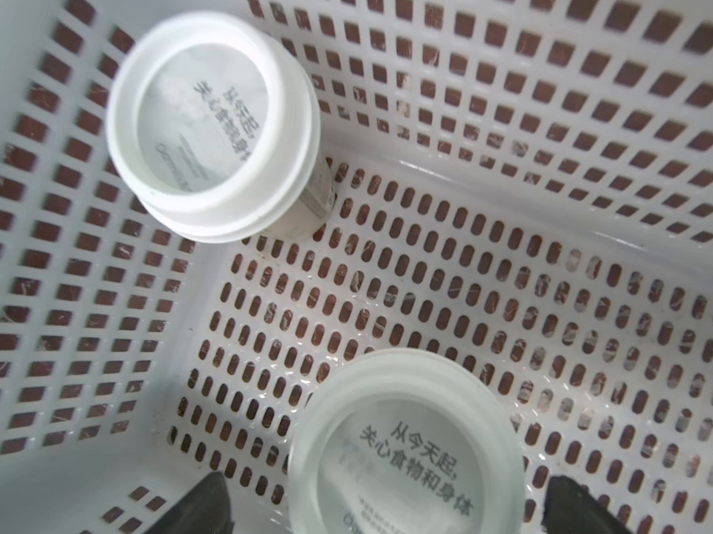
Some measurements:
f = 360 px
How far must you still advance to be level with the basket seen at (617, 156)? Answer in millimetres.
~77 mm
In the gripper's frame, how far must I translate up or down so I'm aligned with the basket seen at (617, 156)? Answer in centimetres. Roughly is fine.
7 cm up
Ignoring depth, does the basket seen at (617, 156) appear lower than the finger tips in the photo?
no
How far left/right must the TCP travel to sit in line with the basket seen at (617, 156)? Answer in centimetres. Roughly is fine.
8 cm right
